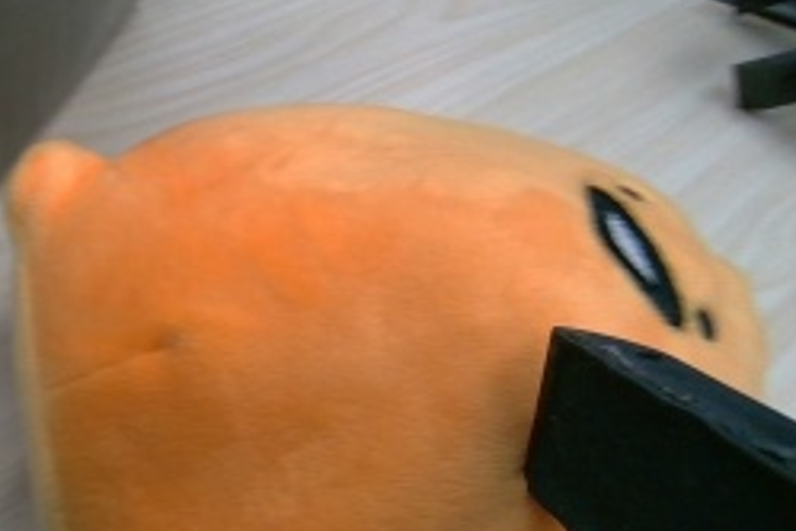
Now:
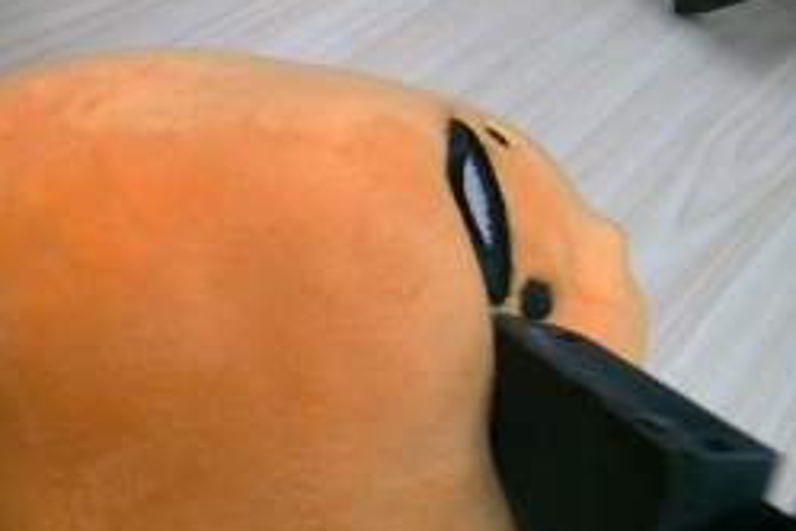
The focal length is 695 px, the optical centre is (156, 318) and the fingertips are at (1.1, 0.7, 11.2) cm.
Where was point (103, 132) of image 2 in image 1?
[294, 189]
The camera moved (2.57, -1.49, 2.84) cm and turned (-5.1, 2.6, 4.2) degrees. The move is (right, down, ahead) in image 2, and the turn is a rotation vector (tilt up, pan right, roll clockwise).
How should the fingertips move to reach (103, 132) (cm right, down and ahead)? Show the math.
Same point in image 1: (294, 189)
Lens distortion: small
Without the rotation = (294, 189) rotated by (5.1, -2.6, -4.2) degrees = (252, 116)
Disparity in x = 252 - 103 = 149 px
Pixels from centre = 252 - 156 = 96 px
Depth = (focal length × move right - pixels from centre × move ahead) / disparity = (695 × 2.57 - 96 × 2.84) / 149 = (1786.15 - 272.64) / 149 = 1513.51 / 149 = 10.2 cm
Right of the camera = (x - centre x) × depth / focal length = (103 - 156) × 10.2 / 695 = -0.8 cm
Down from the camera = (y - centre y) × depth / focal length = (132 - 318) × 10.2 / 695 = -2.7 cm
Offset = (right, down, depth) - fingertips = (-0.8, -2.7, 10.2) - (1.1, 0.7, 11.2) = (-1.9, -3.4, -1.0) cm
Would the fingertips close on that exact spot? no
